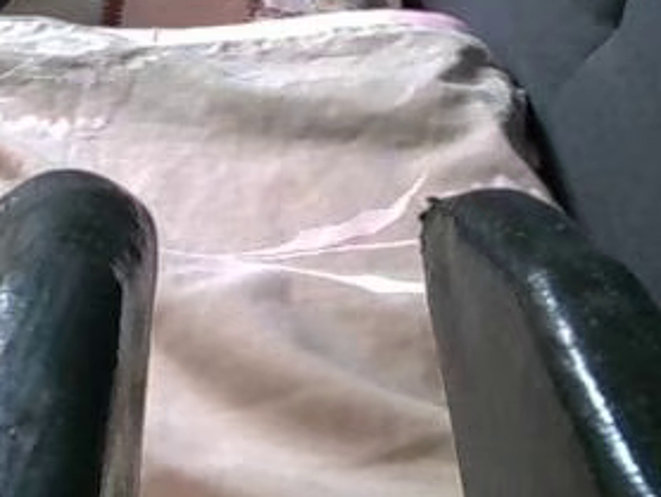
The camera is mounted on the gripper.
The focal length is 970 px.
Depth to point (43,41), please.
49.8 cm

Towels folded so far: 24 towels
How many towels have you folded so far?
I have folded 24 towels so far.

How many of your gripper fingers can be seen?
Two

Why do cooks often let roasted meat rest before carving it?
Resting helps the meat hold on to its juices when it is cut.

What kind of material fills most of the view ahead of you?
Pale, wrinkled fabric

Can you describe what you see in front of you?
I see a pale pinkish-beige piece of wrinkled fabric, with a few bright, thin streaks across its middle. A dark, shiny gripper finger reaches in from each side at the bottom. Behind the fabric, there is a dark grey area at the upper right.

